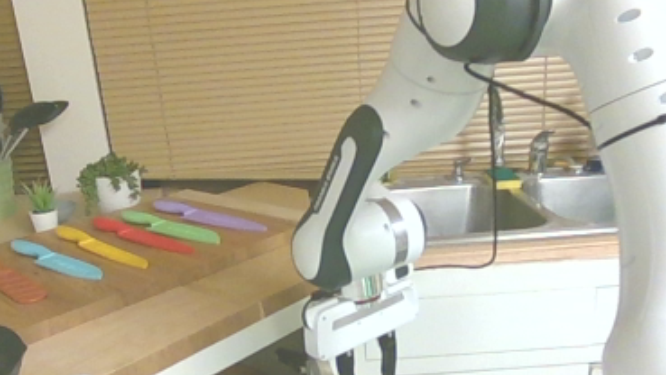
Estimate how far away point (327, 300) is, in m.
1.021
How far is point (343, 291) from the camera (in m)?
1.017
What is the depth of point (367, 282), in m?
1.008
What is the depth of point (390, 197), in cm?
93.5
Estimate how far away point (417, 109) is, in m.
0.738
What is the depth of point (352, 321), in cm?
103.7
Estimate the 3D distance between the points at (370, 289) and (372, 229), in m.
0.145
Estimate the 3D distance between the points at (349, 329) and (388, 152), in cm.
33.9
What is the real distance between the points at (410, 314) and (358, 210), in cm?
32.5
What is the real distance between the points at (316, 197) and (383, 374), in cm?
38.0
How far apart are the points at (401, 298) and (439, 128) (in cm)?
38.4
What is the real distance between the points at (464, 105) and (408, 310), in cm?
42.8
